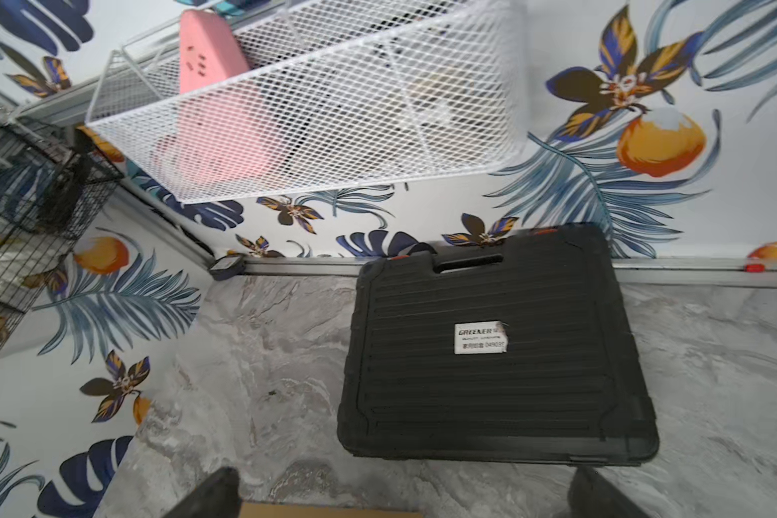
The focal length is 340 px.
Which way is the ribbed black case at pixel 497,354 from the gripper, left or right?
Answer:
right
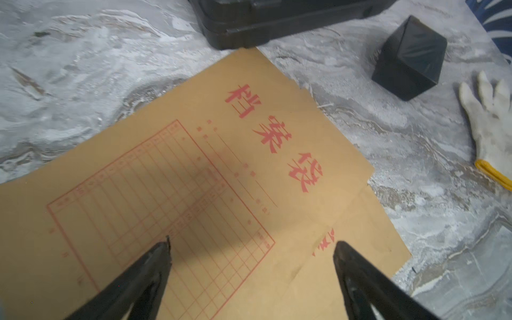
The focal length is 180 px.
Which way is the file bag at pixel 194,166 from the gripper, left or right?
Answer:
left
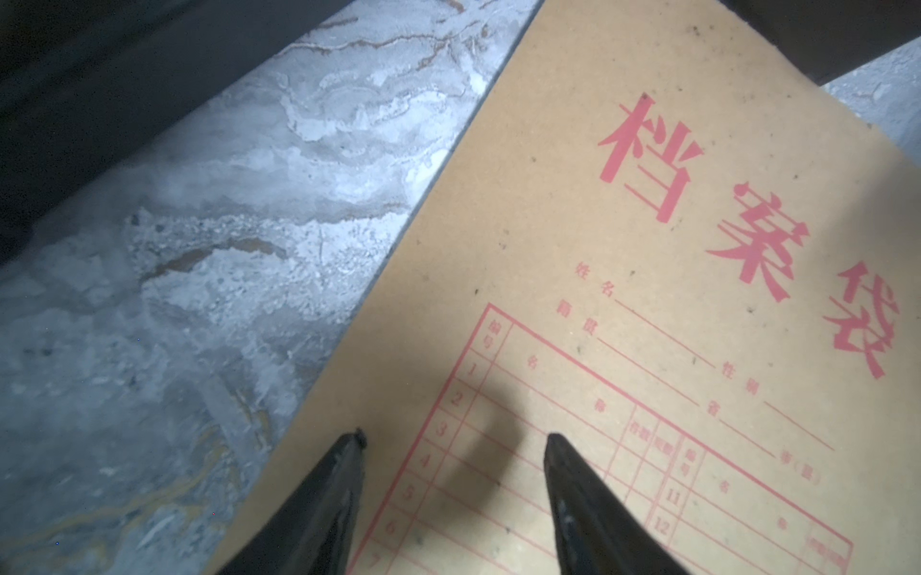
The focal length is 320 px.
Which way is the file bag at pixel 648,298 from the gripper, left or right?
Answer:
right
